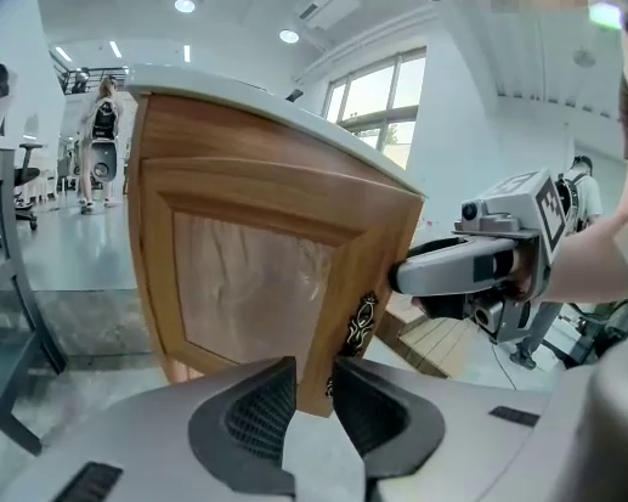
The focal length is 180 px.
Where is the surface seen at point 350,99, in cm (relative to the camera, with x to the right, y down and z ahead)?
(99.1, -417.2, 425.2)

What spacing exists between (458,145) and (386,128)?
5.692 ft

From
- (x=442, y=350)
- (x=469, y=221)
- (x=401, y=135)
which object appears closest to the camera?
(x=469, y=221)

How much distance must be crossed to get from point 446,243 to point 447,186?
3010 mm

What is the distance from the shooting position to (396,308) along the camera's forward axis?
0.989m

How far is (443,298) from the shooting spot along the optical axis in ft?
0.539

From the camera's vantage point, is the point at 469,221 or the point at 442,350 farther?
the point at 442,350

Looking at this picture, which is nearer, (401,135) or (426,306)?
(426,306)

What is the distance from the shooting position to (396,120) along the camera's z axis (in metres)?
3.223

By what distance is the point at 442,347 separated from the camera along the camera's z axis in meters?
0.856

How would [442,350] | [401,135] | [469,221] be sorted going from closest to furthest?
[469,221], [442,350], [401,135]

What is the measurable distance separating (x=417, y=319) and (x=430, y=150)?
2.885 meters

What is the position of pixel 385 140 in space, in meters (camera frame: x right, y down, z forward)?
(1.512, -2.373, 3.498)

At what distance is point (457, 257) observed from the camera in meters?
0.113

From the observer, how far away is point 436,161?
2453 mm

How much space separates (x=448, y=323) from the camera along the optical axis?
1136 mm

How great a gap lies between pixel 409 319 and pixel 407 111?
399.1cm

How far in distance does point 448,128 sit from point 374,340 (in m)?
3.296

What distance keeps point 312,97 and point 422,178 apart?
15.979ft

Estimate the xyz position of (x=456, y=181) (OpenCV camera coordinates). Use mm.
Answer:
(2058, -1046, 2233)

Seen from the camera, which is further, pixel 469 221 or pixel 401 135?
pixel 401 135

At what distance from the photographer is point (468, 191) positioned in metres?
2.103

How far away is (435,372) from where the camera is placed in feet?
2.293
